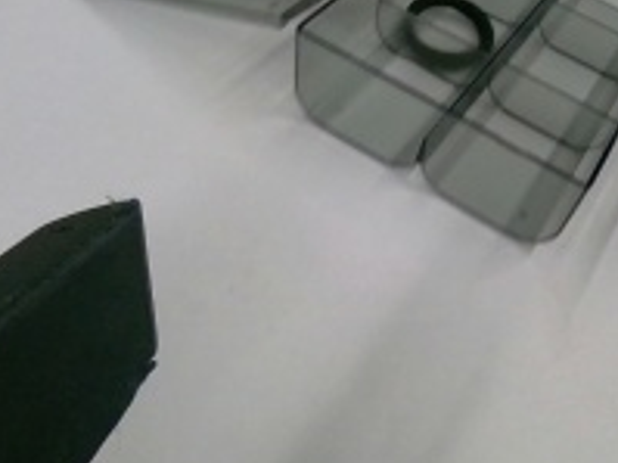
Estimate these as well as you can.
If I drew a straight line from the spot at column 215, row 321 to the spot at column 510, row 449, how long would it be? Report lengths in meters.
0.105 m
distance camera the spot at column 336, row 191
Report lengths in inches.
10.4 in
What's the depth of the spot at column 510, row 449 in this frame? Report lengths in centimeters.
21.4 cm
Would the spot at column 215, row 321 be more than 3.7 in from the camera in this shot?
yes
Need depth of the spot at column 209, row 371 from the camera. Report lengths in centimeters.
22.5 cm
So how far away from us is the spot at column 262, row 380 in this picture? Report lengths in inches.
8.8 in
